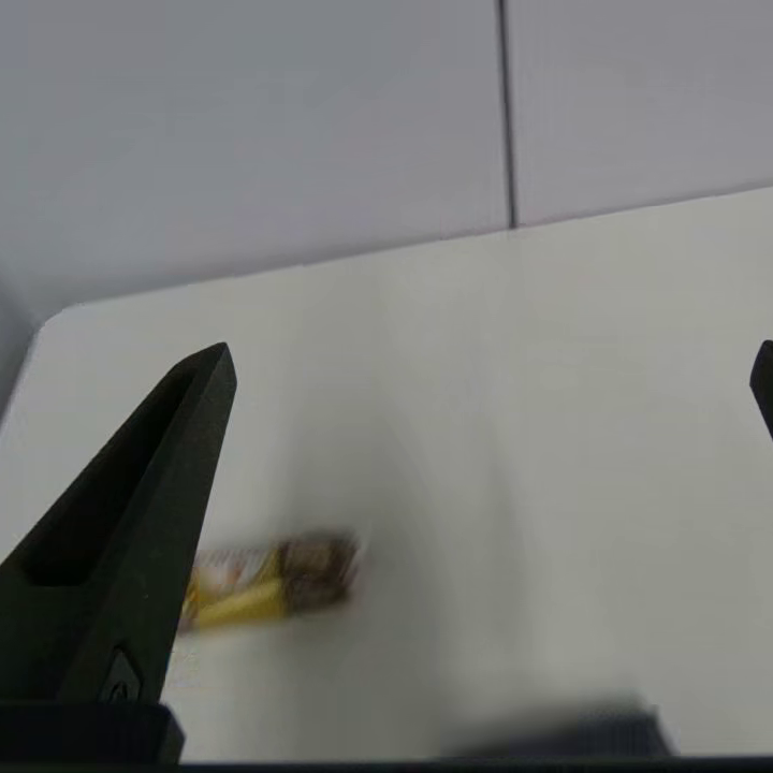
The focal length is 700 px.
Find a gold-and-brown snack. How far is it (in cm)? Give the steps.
Location: (270, 579)
Endpoints: (260, 548), (274, 620)
Size in pixels = √((274 − 260)² + (620 − 548)²) = 73 px
True size ≈ 3.7 cm
Depth = focal length × true size ÷ size in pixels = 700 × 3.7 ÷ 73 = 35.5 cm
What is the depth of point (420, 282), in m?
0.520
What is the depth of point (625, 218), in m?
0.542
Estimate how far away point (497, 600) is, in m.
0.347
